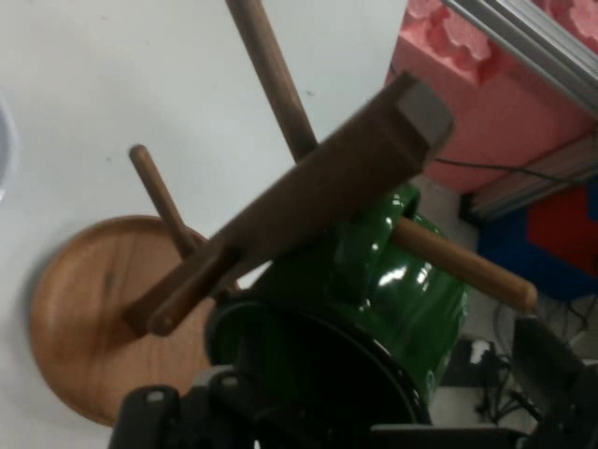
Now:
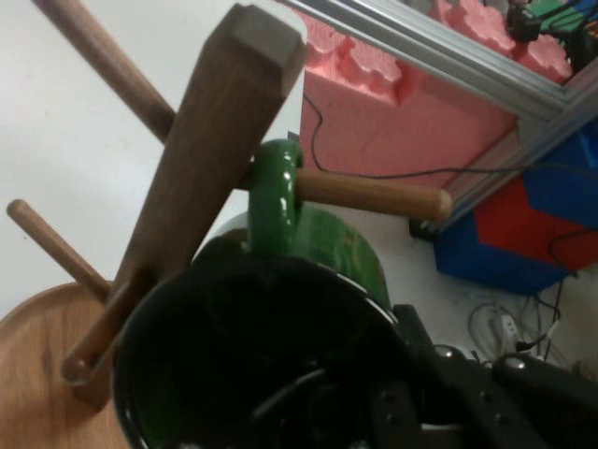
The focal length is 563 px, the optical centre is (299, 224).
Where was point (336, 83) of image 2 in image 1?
[422, 51]
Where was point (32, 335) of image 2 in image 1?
[102, 252]
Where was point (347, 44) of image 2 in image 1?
[441, 13]
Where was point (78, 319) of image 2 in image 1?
[143, 246]
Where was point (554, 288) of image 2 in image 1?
[588, 299]
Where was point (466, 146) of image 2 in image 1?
[538, 141]
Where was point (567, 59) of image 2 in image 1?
out of view
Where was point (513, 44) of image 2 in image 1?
out of view
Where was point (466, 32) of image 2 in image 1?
[568, 26]
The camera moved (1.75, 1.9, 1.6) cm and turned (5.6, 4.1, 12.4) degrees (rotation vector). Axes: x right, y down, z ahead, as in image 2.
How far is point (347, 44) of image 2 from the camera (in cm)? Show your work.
Match in image 1: (441, 13)
Lens distortion: small
With the camera's turn undone = (441, 13) rotated by (-5.6, -4.1, -12.4) degrees = (355, 56)
Shift in y = 56 - 44 = 12 px
Pixels from centre = 56 - 224 = -168 px
Depth = (focal length * move down - pixels from centre * move ahead) / shift = (563 * 1.9 - (-168) * 1.6) / 12 = (1069.7 - (-268.8)) / 12 = 1338.5 / 12 = 111.5 cm
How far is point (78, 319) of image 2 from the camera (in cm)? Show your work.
Match in image 1: (143, 246)
Lens distortion: small
With the camera's turn undone = (143, 246) rotated by (-5.6, -4.1, -12.4) degrees = (112, 341)
Shift in x = 112 - 78 = 34 px
Pixels from centre = 112 - 299 = -187 px
Depth = (focal length * move right - pixels from centre * move ahead) / shift = (563 * 1.75 - (-187) * 1.6) / 34 = (985.25 - (-299.2)) / 34 = 1284.45 / 34 = 37.8 cm
